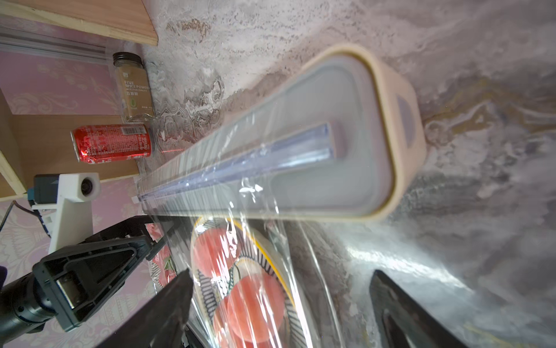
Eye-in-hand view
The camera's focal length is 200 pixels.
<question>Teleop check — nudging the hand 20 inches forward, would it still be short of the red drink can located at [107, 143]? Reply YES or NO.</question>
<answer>NO</answer>
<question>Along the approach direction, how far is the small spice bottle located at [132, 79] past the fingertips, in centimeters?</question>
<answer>It's 31.0 centimeters.</answer>
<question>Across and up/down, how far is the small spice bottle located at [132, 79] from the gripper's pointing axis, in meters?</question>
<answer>Move 0.261 meters left and 0.070 meters up.</answer>
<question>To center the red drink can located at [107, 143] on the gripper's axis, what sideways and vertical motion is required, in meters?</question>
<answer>You'd move 0.312 meters left and 0.027 meters down.</answer>
